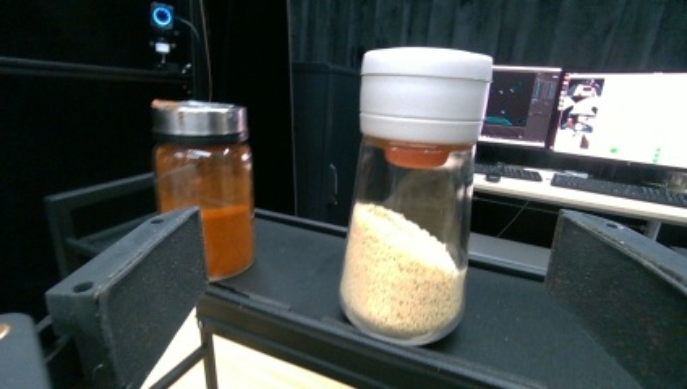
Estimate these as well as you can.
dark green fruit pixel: Dark green fruit not visible.
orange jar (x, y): (x=203, y=195)
